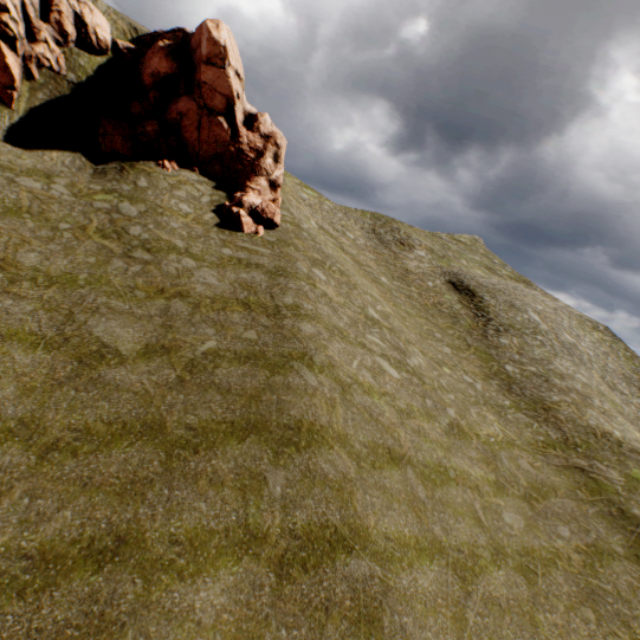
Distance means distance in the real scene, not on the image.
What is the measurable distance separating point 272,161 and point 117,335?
16776mm

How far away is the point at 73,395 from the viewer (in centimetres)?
1132

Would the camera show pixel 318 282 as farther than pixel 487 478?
Yes

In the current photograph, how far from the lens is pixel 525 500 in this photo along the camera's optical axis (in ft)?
53.4

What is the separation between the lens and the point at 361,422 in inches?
562

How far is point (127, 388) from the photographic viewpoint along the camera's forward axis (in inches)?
471

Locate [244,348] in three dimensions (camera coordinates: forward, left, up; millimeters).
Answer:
(14591, 2885, -1085)

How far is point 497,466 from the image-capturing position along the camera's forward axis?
693 inches

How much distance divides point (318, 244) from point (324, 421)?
1455cm

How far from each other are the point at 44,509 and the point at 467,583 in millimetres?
11900

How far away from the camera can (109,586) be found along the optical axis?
809 centimetres

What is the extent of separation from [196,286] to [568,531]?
1881cm

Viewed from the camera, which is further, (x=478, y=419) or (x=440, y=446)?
(x=478, y=419)

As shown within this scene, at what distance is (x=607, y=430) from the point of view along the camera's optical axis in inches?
895

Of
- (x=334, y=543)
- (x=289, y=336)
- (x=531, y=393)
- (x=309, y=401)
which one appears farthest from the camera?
(x=531, y=393)

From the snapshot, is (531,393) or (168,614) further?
(531,393)

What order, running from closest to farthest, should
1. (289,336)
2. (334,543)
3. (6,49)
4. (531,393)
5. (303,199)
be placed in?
(334,543) < (289,336) < (6,49) < (531,393) < (303,199)

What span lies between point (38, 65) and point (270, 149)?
1257 centimetres

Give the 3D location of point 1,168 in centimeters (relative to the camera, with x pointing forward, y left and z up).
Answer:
(1716, 1395, 665)

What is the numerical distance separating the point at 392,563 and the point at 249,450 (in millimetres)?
5221

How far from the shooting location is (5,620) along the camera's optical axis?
7378 millimetres

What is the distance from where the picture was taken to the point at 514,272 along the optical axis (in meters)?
61.2

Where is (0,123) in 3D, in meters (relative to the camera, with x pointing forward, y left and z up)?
(18.86, 15.35, 9.46)
